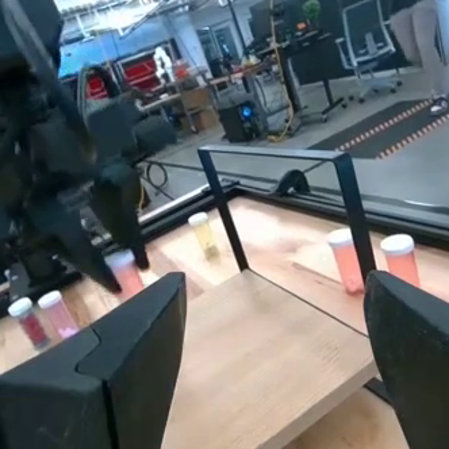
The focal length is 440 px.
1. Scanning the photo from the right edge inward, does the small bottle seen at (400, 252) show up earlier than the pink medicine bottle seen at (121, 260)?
yes
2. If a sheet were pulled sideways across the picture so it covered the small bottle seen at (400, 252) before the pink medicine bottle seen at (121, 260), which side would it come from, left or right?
right
